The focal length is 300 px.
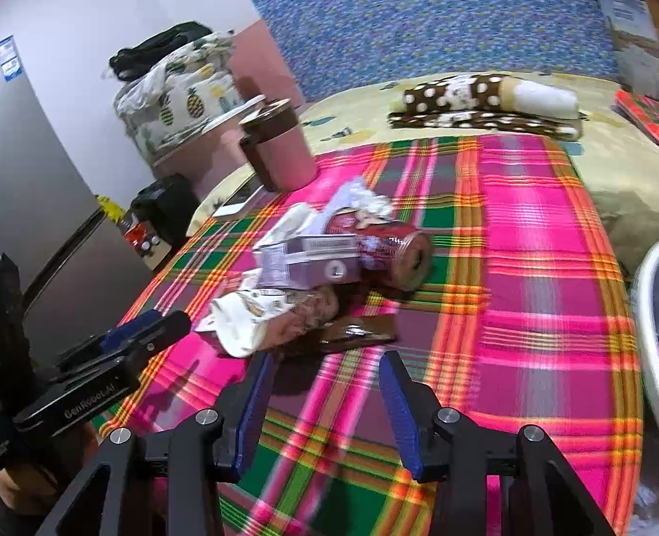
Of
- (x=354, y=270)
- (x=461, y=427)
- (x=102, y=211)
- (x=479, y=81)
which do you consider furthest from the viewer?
(x=102, y=211)

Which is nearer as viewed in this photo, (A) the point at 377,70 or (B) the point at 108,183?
(B) the point at 108,183

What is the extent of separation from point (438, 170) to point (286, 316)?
283mm

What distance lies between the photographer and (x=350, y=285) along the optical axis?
0.26 metres

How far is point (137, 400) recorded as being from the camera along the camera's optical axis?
0.24 metres

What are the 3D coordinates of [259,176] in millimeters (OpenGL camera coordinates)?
(-100, 133, -411)

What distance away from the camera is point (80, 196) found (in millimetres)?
615

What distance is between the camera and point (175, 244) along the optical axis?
3.683 ft

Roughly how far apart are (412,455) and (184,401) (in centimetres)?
22.6

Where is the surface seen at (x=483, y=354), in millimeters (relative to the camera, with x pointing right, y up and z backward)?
(99, -54, -167)

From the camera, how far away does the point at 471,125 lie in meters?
0.60

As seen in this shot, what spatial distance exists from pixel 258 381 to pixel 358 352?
4.83 inches

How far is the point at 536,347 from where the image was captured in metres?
0.15

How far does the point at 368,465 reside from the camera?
0.14 metres

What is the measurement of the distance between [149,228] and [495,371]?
1.30 m

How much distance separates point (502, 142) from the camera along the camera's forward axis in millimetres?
351

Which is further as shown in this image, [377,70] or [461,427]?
[377,70]

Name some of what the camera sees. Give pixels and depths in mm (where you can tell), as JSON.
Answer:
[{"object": "grey fridge", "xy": [1, 182]}, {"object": "red can", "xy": [398, 250], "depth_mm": 204}, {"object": "dark wrapper", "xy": [354, 338], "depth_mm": 205}, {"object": "snack bag", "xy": [252, 323]}, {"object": "white-rimmed bin", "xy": [645, 333]}]
